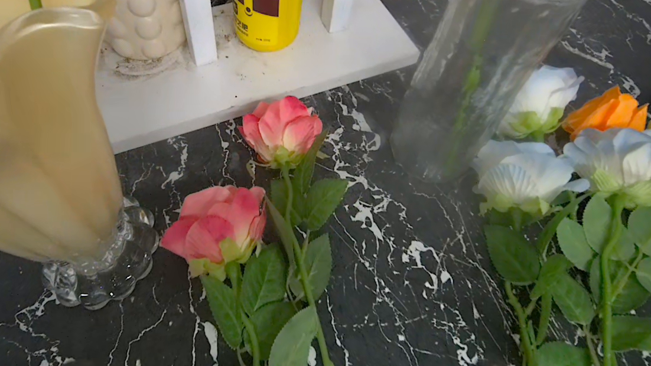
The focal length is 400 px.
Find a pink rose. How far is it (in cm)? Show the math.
Position in the image: (214, 236)
Edge pixels: (182, 205), (254, 249)
Size in the image = sqrt((254 - 182)^2 + (249 - 205)^2) = 84 px
Physical size ≈ 6.4 cm
Depth = focal length * physical size / size in the image = 400 * 6.4 / 84 = 30.5 cm
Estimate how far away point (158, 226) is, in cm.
34.3
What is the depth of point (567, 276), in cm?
31.9
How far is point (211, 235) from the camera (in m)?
0.296
